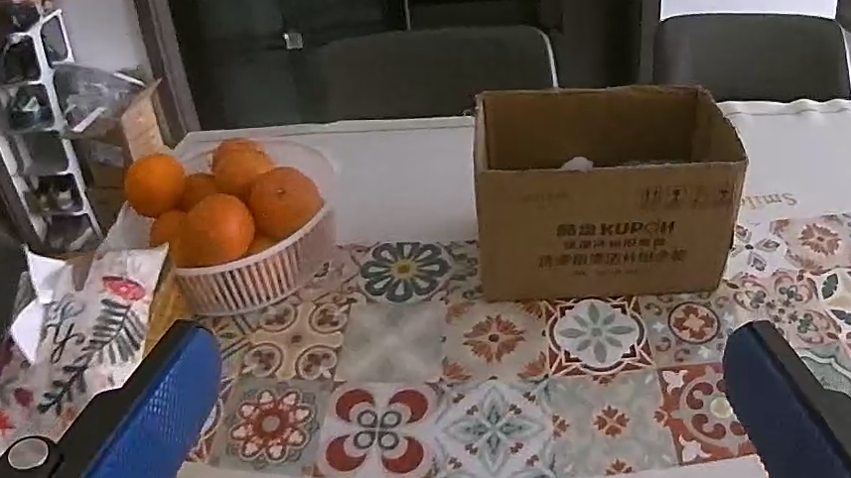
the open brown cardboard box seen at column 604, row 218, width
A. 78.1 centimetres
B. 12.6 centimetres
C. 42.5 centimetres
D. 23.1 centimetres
D. 23.1 centimetres
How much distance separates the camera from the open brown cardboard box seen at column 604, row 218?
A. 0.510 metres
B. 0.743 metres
A. 0.510 metres
